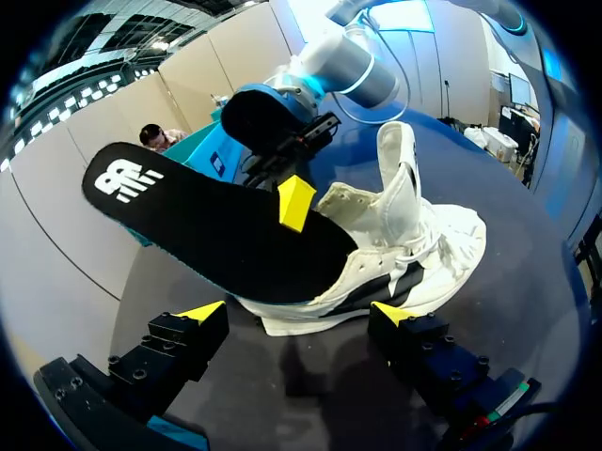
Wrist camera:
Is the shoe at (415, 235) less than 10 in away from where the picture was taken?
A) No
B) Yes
B) Yes
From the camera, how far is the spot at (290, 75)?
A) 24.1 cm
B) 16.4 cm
A) 24.1 cm
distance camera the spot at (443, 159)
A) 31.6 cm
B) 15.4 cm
A) 31.6 cm
